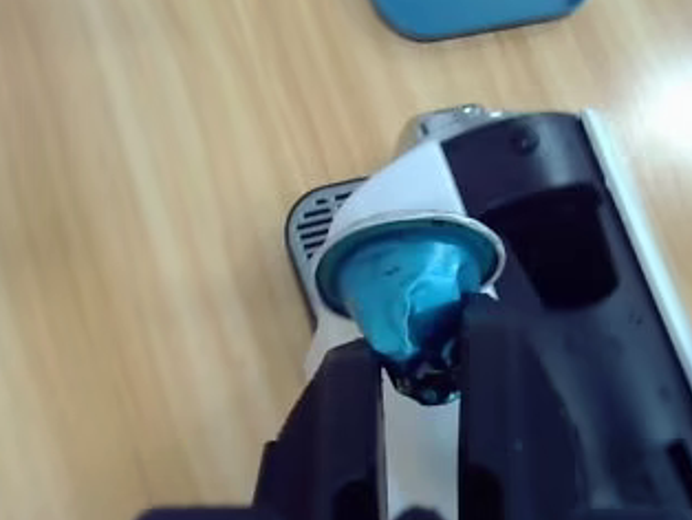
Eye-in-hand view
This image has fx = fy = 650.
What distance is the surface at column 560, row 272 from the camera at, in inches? The camera is 7 inches from the surface at column 560, row 272.
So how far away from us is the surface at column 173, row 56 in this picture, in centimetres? Roughly 43 centimetres.
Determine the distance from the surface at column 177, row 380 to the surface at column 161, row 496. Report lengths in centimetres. Straight line: 6 centimetres.
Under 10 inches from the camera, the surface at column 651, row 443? yes
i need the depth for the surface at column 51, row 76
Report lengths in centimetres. The camera is 42 centimetres from the surface at column 51, row 76.
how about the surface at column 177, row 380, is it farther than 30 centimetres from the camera yes
